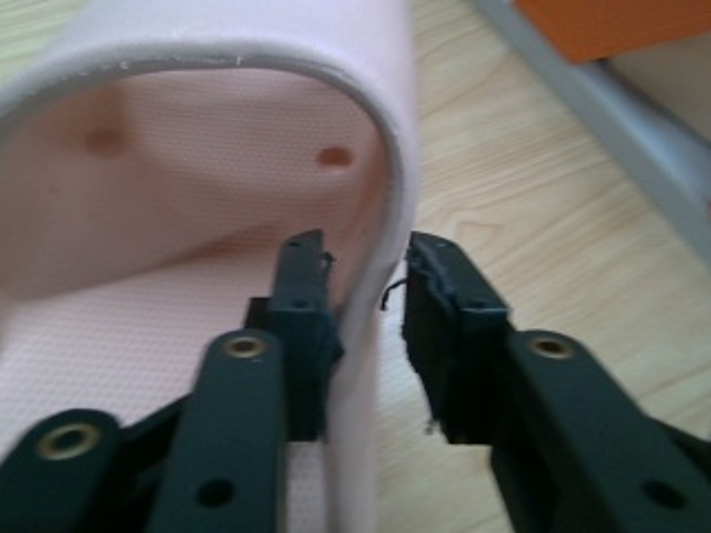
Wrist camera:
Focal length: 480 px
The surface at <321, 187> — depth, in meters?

Around 0.15 meters.

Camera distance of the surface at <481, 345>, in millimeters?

Roughly 78 millimeters from the viewpoint.

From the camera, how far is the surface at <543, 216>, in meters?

It's roughly 0.17 meters from the lens.

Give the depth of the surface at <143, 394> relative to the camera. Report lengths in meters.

About 0.10 meters.

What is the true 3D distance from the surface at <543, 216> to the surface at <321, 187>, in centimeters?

Around 8 centimeters.

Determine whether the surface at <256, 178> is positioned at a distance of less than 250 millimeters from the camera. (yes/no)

Yes

